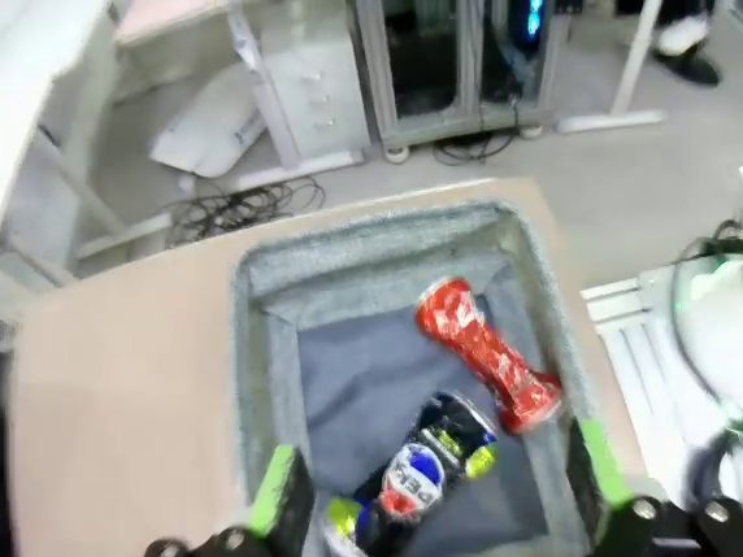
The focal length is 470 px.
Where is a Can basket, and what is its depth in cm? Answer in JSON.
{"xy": [260, 294], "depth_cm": 35.0}
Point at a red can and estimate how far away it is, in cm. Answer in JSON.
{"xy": [487, 353], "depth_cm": 32.6}
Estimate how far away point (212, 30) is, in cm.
195.7
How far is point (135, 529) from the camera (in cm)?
32.2
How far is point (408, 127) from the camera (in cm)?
139.2
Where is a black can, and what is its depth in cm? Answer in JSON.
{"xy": [413, 478], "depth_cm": 28.9}
